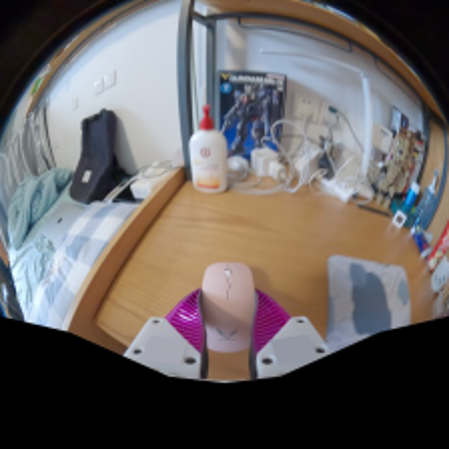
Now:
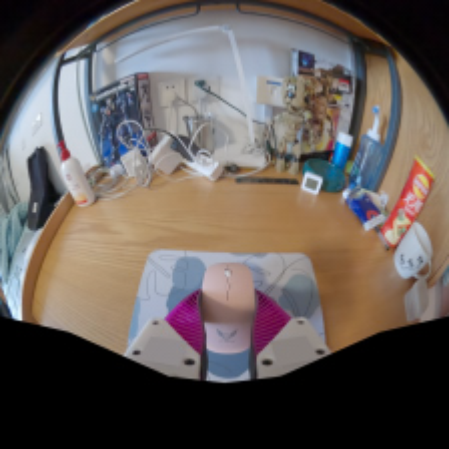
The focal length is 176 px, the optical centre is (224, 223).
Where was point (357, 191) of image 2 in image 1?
[418, 229]
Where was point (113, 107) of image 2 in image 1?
[252, 97]
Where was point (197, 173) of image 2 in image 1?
[330, 191]
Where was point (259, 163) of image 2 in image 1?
[369, 194]
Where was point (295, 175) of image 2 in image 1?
[387, 209]
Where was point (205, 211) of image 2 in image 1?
[351, 228]
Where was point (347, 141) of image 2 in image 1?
[416, 189]
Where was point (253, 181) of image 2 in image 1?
[366, 209]
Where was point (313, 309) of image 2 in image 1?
[407, 301]
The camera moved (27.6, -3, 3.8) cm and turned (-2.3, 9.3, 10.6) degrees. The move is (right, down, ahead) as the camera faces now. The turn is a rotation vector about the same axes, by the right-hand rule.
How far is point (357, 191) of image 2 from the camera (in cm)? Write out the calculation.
Match in image 1: (418, 229)
Lens distortion: too large to triangulate
Depth by eye ~ 34.5 cm
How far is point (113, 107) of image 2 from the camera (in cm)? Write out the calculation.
Match in image 1: (252, 97)
Lens distortion: too large to triangulate
Depth by eye ~ 34.0 cm
